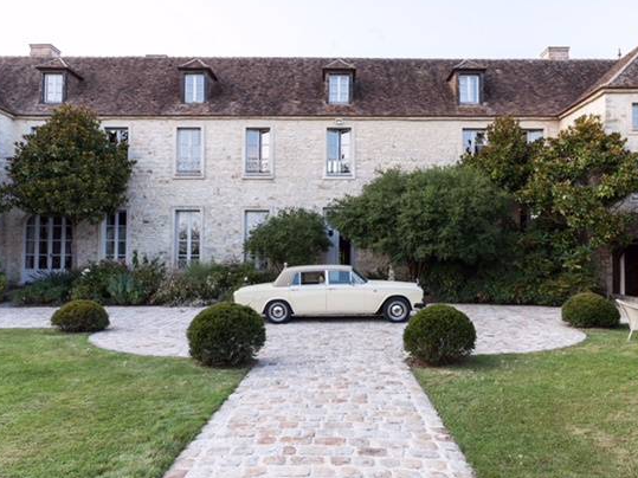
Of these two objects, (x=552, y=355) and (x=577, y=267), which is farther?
(x=577, y=267)

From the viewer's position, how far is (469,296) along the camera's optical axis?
16056 millimetres

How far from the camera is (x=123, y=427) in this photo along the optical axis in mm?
4689

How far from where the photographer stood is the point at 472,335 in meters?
7.27

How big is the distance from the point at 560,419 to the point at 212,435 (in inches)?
136

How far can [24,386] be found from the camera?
6.14m

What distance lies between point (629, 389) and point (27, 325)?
1183 centimetres

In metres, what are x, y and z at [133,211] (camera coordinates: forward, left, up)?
(18.57, 6.99, 1.05)

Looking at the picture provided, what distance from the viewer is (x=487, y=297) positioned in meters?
16.0

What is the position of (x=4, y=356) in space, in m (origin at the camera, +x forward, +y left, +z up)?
(7.81, 4.97, -1.86)

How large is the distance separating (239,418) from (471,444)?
7.53 ft

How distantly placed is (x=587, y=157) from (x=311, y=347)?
36.7 feet

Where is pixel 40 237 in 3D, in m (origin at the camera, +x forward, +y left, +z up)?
(18.77, 10.55, 0.07)

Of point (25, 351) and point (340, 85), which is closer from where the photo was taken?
point (25, 351)

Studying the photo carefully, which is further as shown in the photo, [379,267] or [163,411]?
[379,267]

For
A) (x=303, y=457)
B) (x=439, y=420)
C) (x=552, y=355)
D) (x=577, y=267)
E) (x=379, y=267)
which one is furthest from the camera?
(x=379, y=267)

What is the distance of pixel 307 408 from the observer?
5385 mm

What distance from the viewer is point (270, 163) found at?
61.2 ft

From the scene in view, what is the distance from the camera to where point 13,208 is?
18.3 m

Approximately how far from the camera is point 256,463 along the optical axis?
3.96 meters

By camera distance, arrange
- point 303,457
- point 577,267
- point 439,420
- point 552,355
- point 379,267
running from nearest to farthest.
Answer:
point 303,457, point 439,420, point 552,355, point 577,267, point 379,267

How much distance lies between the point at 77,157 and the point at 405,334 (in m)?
13.4

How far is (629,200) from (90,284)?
721 inches
